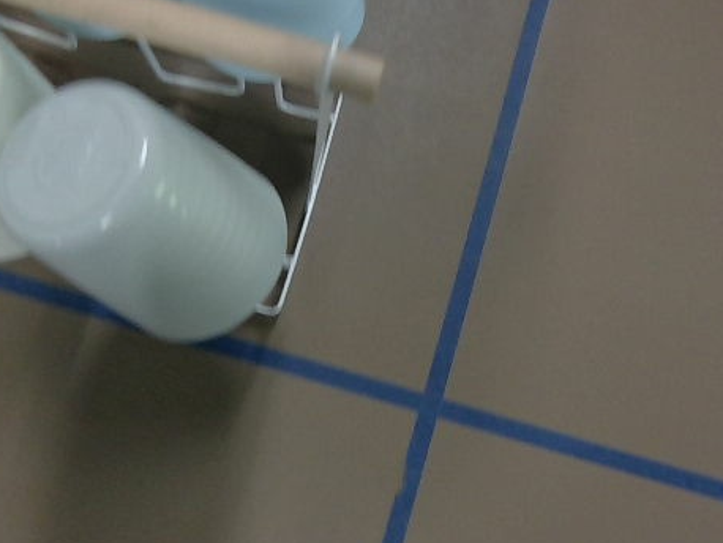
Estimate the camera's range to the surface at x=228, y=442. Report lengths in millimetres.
356
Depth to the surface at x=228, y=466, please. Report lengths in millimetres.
355
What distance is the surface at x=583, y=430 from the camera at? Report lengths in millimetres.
375
